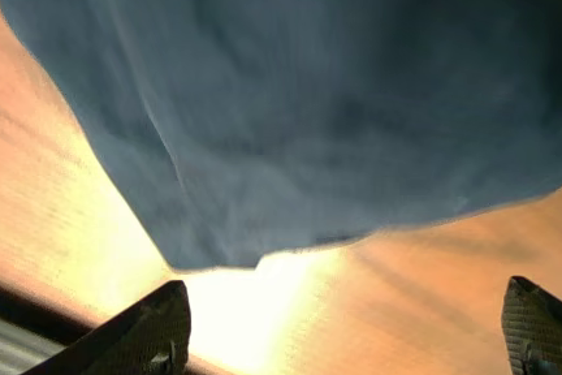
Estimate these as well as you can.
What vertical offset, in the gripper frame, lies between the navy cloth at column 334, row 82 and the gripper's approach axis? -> up 1.8 centimeters
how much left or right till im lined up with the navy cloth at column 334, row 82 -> left 0.5 centimeters
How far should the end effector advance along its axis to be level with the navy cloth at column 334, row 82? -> 13.6 centimeters
